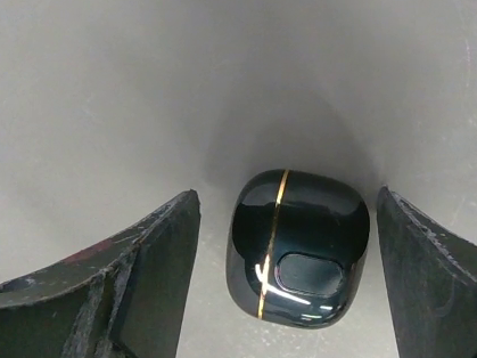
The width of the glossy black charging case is 43 mm.
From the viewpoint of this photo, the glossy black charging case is 134 mm away.
